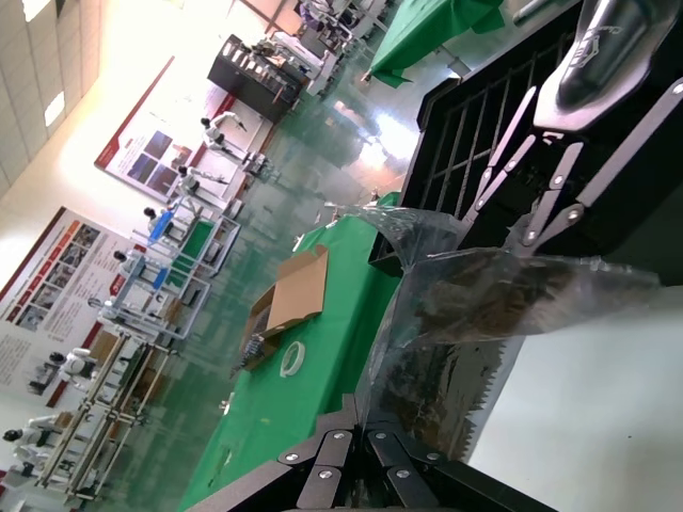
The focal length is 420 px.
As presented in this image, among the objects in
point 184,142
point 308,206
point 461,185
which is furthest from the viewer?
point 184,142

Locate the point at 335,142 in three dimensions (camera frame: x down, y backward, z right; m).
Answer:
(-1.300, -4.880, -0.036)

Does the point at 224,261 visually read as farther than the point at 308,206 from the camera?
Yes

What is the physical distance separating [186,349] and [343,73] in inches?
187.03

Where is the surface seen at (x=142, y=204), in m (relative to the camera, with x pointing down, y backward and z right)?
(-0.861, -7.207, -3.392)

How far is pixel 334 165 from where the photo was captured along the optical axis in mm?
4505

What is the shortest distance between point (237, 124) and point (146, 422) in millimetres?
5120

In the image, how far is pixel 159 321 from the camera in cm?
633.4

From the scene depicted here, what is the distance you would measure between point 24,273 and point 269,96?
4.919 m

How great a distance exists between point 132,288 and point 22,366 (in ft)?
6.692

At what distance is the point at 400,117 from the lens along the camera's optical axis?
358.0 cm

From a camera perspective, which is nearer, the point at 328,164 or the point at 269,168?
the point at 328,164

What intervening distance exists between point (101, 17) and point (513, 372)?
792.6cm

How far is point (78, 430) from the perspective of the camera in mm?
5816

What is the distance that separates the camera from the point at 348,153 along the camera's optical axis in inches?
170.67

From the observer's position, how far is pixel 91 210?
22.685 ft

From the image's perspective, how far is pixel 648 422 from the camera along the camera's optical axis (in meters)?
0.364

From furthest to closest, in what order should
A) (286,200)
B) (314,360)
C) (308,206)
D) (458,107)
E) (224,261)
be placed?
(224,261) > (286,200) > (308,206) > (314,360) > (458,107)

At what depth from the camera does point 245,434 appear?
3.559 feet

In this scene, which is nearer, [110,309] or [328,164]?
[328,164]

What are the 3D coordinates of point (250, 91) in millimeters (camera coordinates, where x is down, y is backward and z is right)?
(-2912, -7458, -1580)

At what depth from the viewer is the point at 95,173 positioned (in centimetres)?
697.9

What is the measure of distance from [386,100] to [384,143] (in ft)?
2.490
